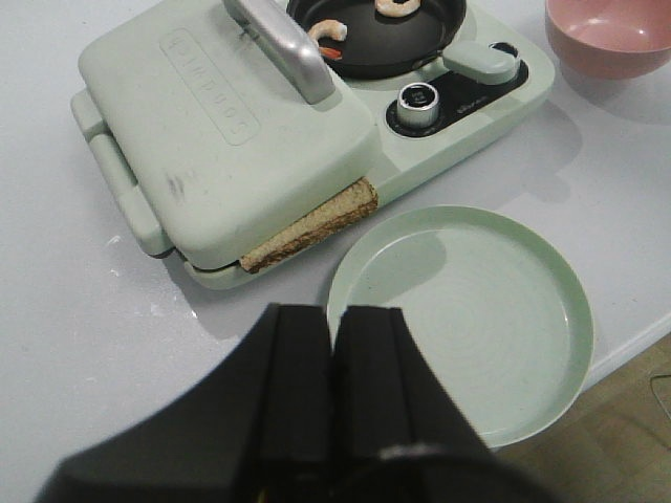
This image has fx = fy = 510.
how much further back is the spot at pixel column 598, row 441 compared to the spot at pixel column 115, row 297
Report lengths in mm. No need to be exact.
618
In this picture, how far from the camera is the spot at pixel column 271, row 197 (mm)? No need to be exact.
339
How far is it from the spot at pixel column 278, row 429 over to the spot at pixel column 351, row 69 (mm)? No need to be exact.
402
Determine the distance from the spot at pixel column 51, row 239 to the spot at pixel column 271, row 197. Report lengths in mm. No need to be exact.
251
Range to the spot at pixel column 278, row 429 (mm)? No need to be exact.
76
